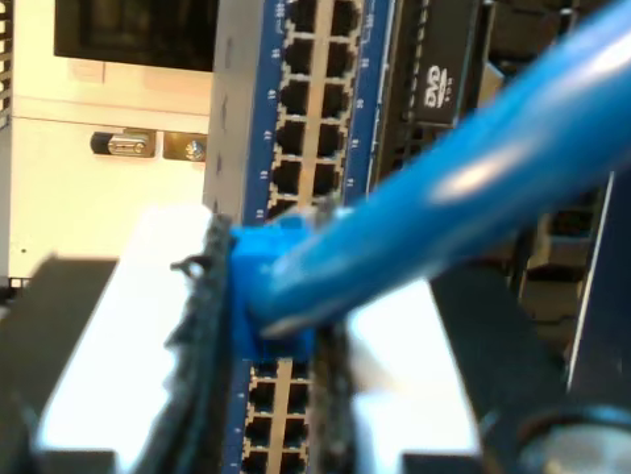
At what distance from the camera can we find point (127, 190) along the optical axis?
8.805ft

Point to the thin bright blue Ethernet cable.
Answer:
(482, 170)

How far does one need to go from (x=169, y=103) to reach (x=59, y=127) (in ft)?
1.162

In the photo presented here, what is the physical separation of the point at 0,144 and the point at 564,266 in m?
0.438

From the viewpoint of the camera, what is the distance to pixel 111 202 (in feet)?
8.813

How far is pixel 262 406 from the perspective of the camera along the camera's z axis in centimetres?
30.4

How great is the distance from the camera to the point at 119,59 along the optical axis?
94.72 inches

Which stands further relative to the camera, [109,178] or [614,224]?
[109,178]

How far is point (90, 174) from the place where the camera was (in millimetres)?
2635

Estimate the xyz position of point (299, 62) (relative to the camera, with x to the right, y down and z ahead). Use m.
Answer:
(-0.005, -0.060, 0.274)

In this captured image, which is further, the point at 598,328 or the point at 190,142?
the point at 190,142

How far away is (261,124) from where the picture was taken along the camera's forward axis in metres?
0.277

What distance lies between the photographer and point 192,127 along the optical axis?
263.4cm

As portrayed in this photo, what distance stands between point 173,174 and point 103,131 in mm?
270

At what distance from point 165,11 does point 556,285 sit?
2241 mm

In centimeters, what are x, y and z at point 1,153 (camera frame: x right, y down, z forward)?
(-23.3, -6.2, 59.4)

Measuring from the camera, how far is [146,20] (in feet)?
7.780

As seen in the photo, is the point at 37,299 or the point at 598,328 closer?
the point at 37,299
